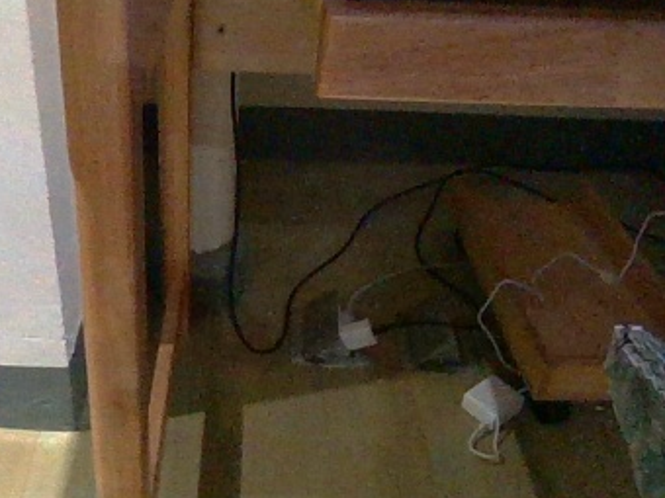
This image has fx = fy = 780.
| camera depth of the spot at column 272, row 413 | 1031 millimetres |
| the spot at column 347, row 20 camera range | 367 millimetres |
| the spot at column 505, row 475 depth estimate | 1003 millimetres |
